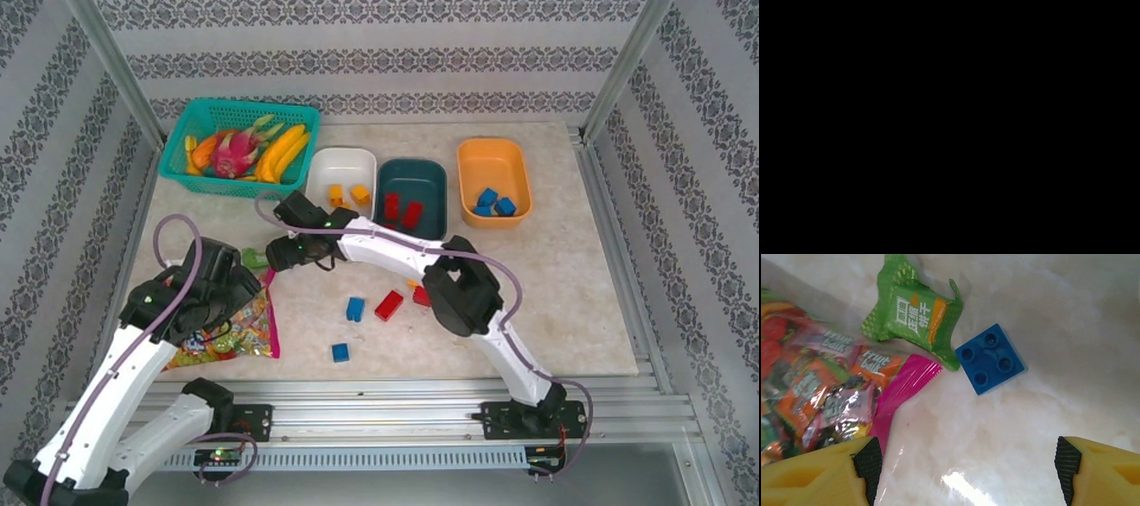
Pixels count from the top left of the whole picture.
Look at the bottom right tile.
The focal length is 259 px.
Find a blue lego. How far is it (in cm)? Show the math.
Location: (990, 359)
Opposite edges: (976, 335), (1002, 382)
Size in pixels = sqrt((1002 - 976)^2 + (382 - 335)^2) = 54 px
Actual size: about 3.1 cm
Distance from the camera = focal length * actual size / size in pixels = 259 * 3.1 / 54 = 14.9 cm
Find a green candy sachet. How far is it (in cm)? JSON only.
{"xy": [916, 318], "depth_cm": 16.7}
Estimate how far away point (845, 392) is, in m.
0.172
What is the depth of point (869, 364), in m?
0.173
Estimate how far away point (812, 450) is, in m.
0.176
